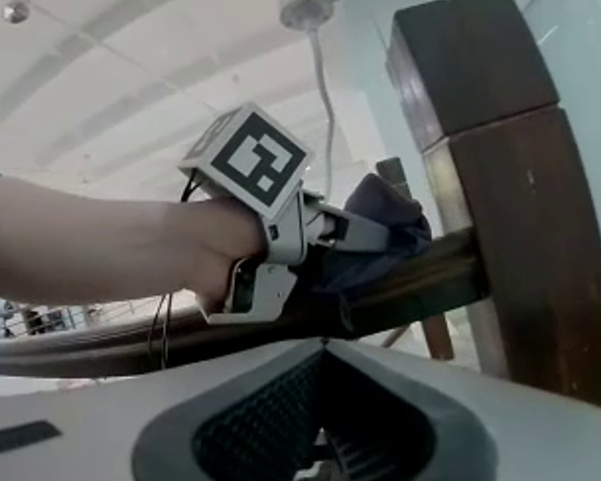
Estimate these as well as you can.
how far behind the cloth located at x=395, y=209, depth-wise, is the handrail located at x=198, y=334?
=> 9.0 cm.
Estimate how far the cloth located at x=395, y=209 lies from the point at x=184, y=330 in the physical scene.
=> 30.8 cm.
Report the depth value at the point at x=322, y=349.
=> 10.5 cm.
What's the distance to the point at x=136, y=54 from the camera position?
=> 311.0 cm.
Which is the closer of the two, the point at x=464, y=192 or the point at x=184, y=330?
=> The point at x=464, y=192.
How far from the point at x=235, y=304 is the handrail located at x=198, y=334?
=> 16.7 cm.
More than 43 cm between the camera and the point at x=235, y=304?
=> No.
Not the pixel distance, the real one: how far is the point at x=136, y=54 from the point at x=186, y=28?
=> 72.4 cm.
